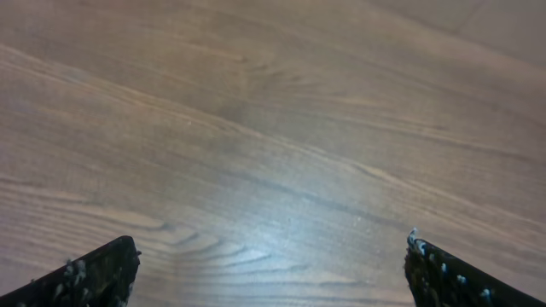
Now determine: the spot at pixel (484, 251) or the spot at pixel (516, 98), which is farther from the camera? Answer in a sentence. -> The spot at pixel (516, 98) is the farther one.
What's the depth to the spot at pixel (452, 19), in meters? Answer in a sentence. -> It's roughly 0.571 meters from the lens.
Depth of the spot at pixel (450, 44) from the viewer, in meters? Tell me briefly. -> Looks like 0.575 meters.
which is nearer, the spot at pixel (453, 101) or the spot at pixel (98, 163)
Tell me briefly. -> The spot at pixel (98, 163), by the look of it.
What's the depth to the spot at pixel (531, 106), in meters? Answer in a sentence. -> The camera is 0.549 meters from the spot at pixel (531, 106).
